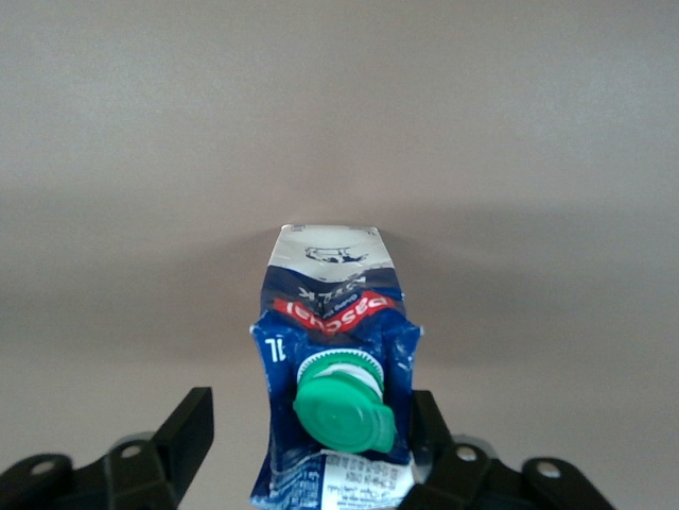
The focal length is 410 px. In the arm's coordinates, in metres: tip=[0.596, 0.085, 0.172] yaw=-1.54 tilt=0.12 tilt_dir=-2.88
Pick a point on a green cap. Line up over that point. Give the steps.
Green cap: at (342, 412)
Where the gripper would land: (315, 406)
Offset right in the picture: about 0.009 m
Offset up in the picture: about 0.016 m
Picture right, in the arm's axes = (cos(yaw), sin(yaw)) = (cos(-1.54), sin(-1.54)) = (0.031, -1.000)
Picture up, in the arm's axes = (-sin(yaw), cos(yaw)) = (1.000, 0.031)
Move = offset right * picture right + offset up * picture up = 0.009 * (0.031, -1.000) + 0.016 * (1.000, 0.031) = (0.016, -0.009) m
Goal = tip + move = (0.596, 0.085) + (0.016, -0.009) = (0.612, 0.076) m
Distance to move = sqrt(0.016^2 + (-0.009)^2) = 0.018 m
Lined up to begin with (within 0.02 m)? 0.018 < 0.02, so yes
